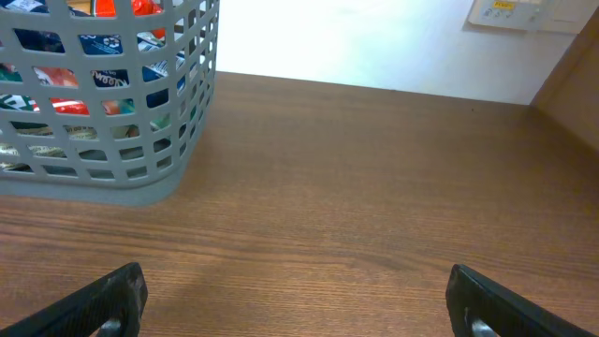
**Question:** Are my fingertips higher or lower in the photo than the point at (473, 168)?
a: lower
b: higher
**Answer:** a

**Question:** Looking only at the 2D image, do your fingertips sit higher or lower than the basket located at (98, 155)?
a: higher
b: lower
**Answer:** b

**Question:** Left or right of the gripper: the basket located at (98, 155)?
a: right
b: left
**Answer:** b

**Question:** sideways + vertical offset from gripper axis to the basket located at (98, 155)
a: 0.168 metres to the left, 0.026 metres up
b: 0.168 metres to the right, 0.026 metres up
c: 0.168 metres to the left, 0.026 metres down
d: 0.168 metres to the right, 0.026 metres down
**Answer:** c

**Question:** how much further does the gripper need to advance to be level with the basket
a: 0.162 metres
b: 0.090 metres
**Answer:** a

